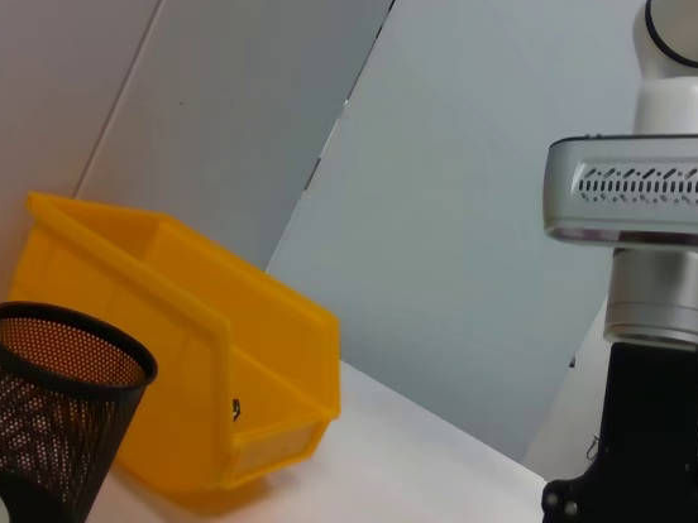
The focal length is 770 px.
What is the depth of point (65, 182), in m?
0.558
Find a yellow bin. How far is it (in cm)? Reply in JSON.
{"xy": [214, 349], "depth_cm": 44.8}
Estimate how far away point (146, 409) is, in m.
0.470
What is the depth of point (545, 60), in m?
0.924
